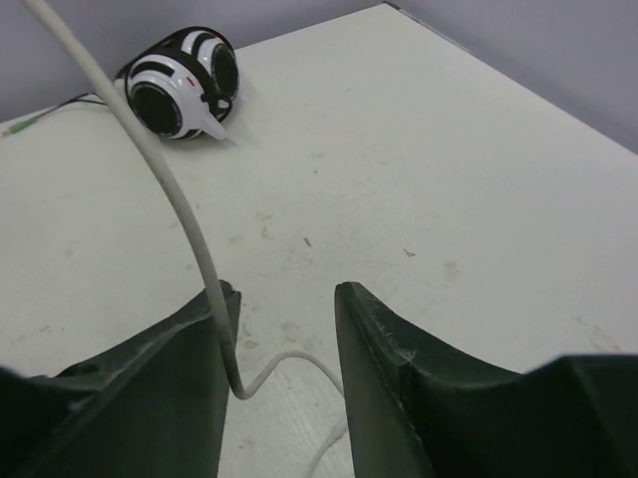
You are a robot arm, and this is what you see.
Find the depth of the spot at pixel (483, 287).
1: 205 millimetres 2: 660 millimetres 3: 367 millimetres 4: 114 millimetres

3

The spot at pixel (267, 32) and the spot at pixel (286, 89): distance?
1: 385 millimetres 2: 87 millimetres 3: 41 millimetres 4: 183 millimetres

4

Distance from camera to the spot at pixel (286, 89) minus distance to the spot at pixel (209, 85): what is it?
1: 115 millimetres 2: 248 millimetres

1

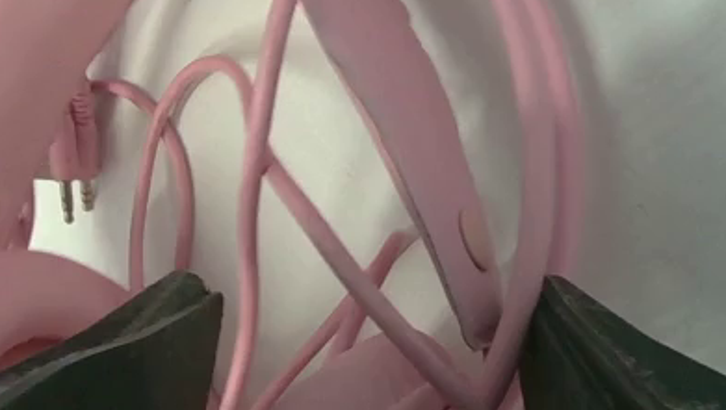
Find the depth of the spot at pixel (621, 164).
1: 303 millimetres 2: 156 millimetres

2

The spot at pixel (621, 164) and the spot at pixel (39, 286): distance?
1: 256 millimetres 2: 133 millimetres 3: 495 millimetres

2

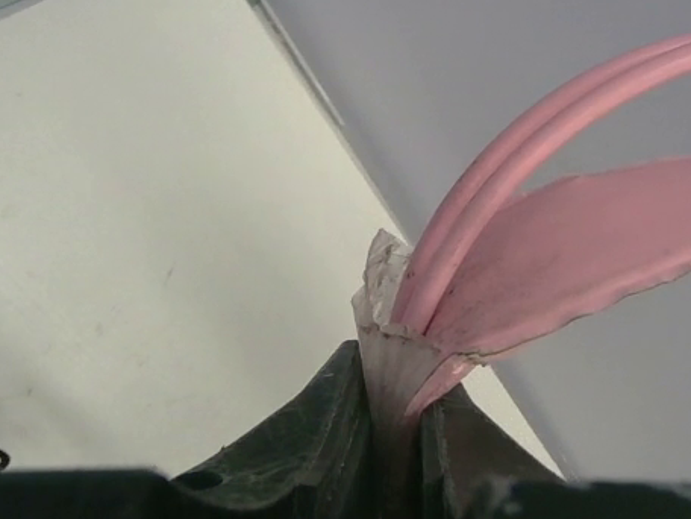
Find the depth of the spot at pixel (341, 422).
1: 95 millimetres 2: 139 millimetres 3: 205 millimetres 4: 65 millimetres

1

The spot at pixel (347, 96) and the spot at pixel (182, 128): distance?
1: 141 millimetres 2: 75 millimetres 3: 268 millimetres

1

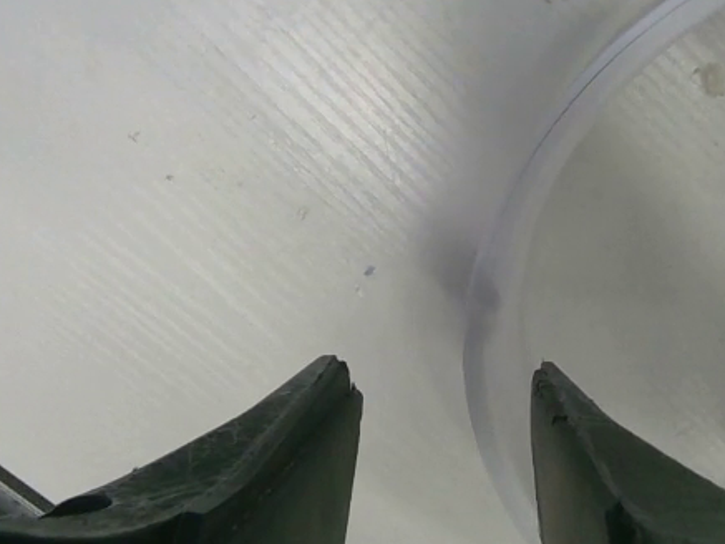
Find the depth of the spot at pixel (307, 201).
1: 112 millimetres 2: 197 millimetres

2

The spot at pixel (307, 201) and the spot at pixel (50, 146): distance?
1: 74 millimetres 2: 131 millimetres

1

